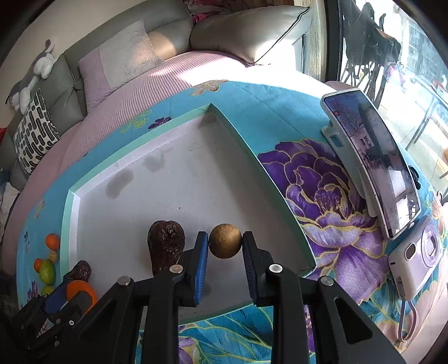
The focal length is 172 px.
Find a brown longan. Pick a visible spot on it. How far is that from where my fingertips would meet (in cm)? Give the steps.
Where the fingertips would meet: at (224, 239), depth ≈ 12.9 cm
Brown longan: at (225, 244), depth ≈ 11.4 cm
Ahead = object depth - fingertip depth = 11.4 - 12.9 = -1.5 cm
Right of the fingertips ≈ 0.1 cm
Down from the fingertips ≈ -0.1 cm
Straight-line distance = √(ahead² + right² + down²) = √((-1.5)² + 0.1² + (-0.1)²) = 1.5 cm
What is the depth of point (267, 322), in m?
0.107
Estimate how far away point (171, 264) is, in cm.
13.3
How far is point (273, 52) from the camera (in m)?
0.344
